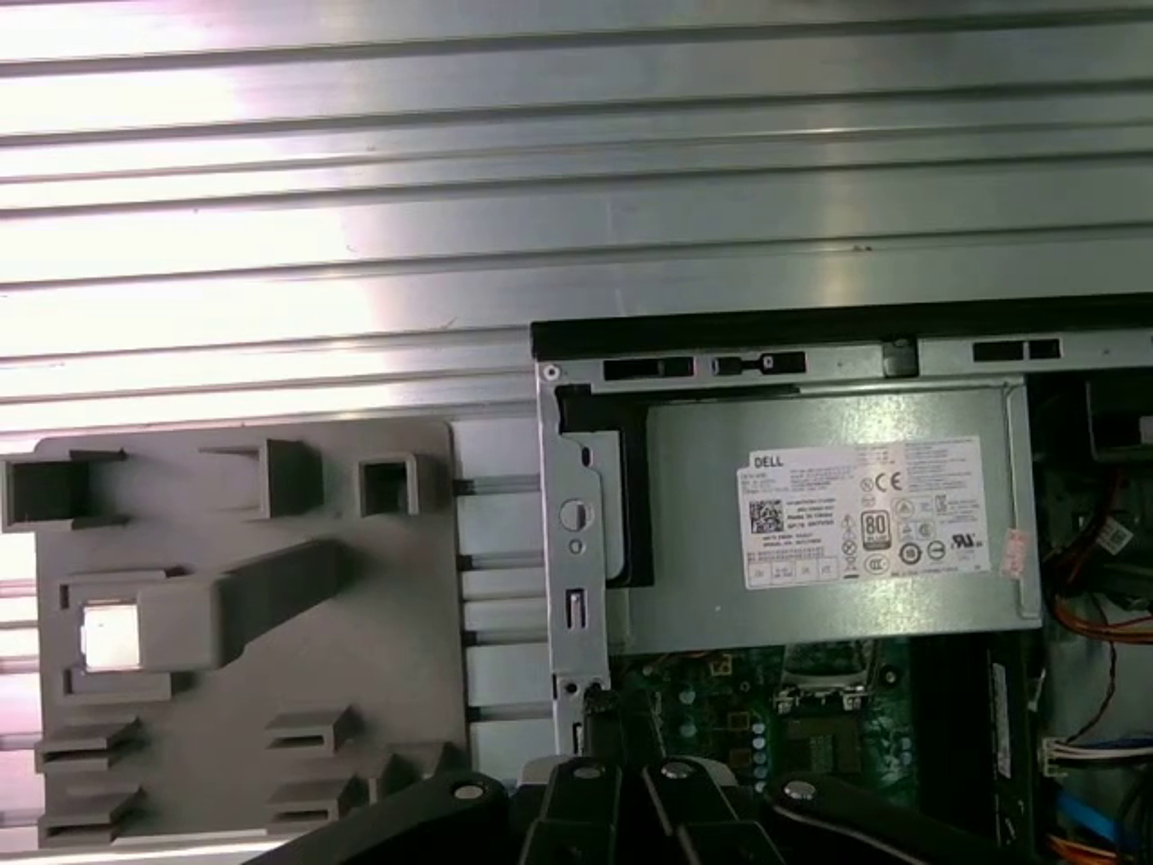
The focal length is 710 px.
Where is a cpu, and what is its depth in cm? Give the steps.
Location: (114, 635)
Opposite edges: (110, 602), (110, 671)
Apparent size = 671 − 602 = 69 px
Actual size ≈ 3.4 cm
Distance from the camera = focal length × actual size / apparent size = 710 × 3.4 / 69 = 35.0 cm
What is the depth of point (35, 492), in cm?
34.2
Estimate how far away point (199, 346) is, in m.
0.380
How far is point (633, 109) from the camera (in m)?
0.387
